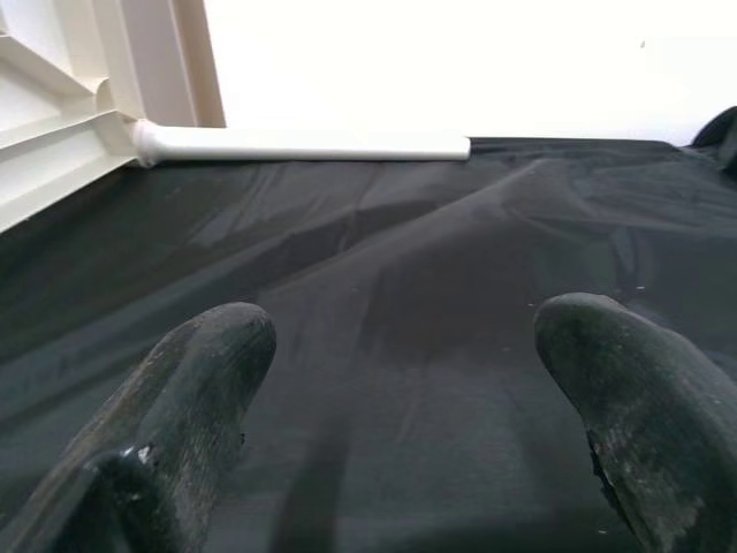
the surface at (688, 446) depth from viewpoint = 6.1 cm
the surface at (412, 322) depth from viewpoint = 22.7 cm
the surface at (324, 46) depth from viewpoint = 55.3 cm
